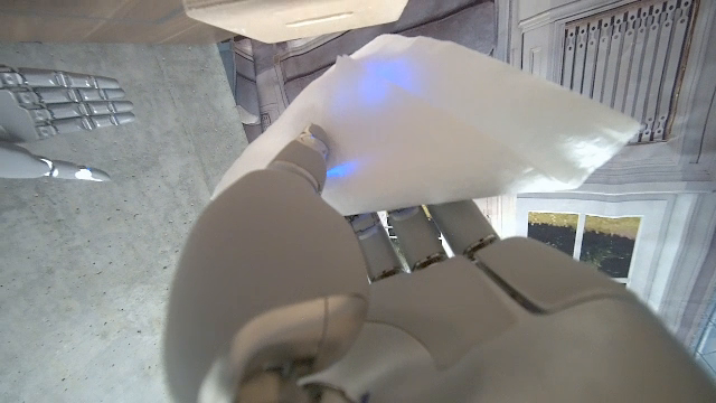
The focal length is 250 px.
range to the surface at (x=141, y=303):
74.3 centimetres
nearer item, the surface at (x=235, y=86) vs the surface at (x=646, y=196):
The surface at (x=646, y=196)
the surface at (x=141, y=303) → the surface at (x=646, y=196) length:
120.9 centimetres
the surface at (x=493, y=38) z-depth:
44.6 centimetres
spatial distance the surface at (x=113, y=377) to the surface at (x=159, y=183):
52.5 centimetres
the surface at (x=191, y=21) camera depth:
53.4 centimetres
